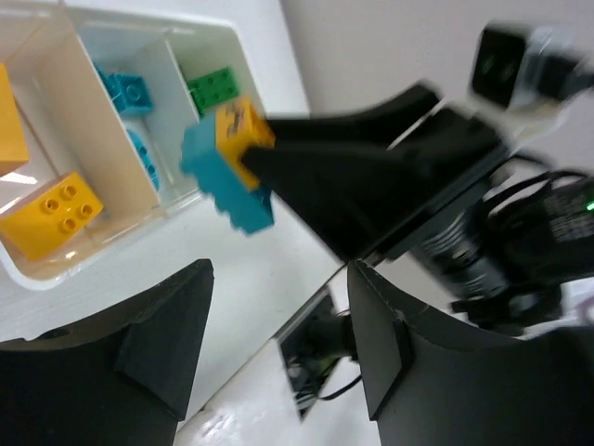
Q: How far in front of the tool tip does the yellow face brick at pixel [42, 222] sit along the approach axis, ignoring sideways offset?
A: 0.065 m.
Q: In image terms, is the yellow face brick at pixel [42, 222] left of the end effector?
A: Yes.
